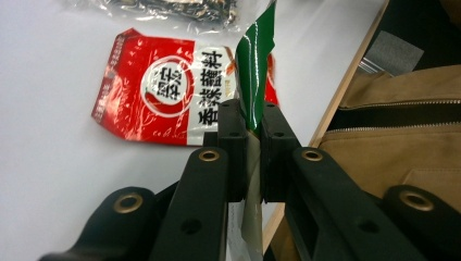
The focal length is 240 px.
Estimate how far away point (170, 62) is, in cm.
30.1
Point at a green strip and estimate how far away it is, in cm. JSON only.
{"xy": [254, 46], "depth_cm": 9.7}
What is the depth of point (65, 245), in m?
0.208
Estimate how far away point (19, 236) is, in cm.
20.4
